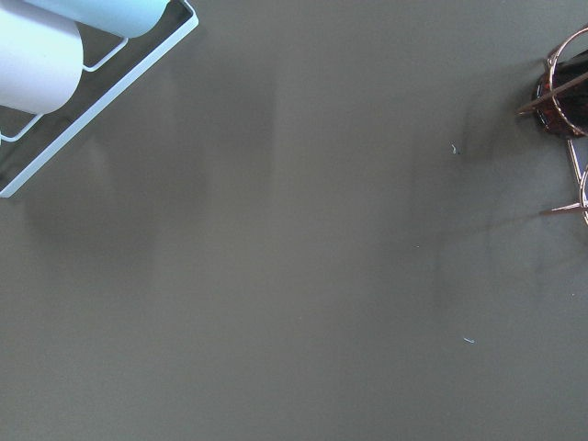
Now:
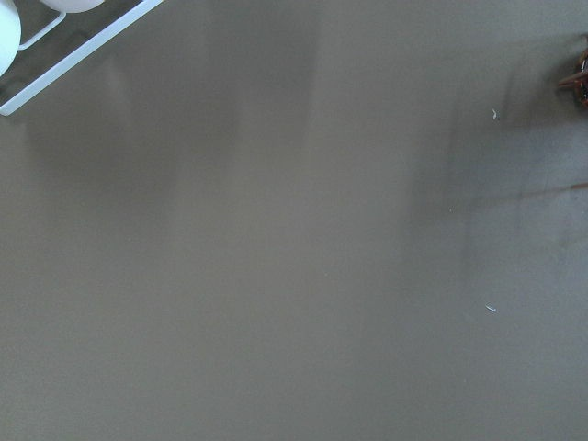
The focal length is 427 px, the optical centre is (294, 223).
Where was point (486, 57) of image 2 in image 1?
[441, 95]
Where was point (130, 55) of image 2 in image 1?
[108, 133]
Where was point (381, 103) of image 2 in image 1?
[340, 150]
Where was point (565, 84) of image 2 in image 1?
[524, 112]
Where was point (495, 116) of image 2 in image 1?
[455, 150]
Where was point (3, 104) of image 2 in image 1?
[4, 188]
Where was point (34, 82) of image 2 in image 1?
[27, 167]
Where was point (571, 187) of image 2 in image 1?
[542, 213]
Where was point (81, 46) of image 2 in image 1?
[64, 131]
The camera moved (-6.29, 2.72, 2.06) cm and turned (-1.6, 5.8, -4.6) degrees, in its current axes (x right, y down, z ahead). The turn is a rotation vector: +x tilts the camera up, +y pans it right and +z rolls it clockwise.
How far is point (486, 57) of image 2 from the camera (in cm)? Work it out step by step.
Match in image 1: (441, 95)
Lens distortion: small
Without the rotation = (441, 95) rotated by (1.6, -5.8, 4.6) degrees = (405, 96)
Disparity in x = 405 − 486 = -81 px
Pixels from centre = 405 − 294 = 111 px
Depth = (focal length × move right − pixels from centre × move ahead) / disparity = (427 × (-6.29) − 111 × 2.06) / (-81) = (-2685.83 − 228.66) / (-81) = -2914.49 / (-81) = 36.0 cm
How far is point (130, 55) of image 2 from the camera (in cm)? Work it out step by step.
Match in image 1: (108, 133)
Lens distortion: small
Without the rotation = (108, 133) rotated by (1.6, -5.8, 4.6) degrees = (61, 98)
Disparity in x = 61 − 130 = -69 px
Pixels from centre = 61 − 294 = -233 px
Depth = (focal length × move right − pixels from centre × move ahead) / disparity = (427 × (-6.29) − (-233) × 2.06) / (-69) = (-2685.83 − (-479.98)) / (-69) = -2205.85 / (-69) = 32.0 cm
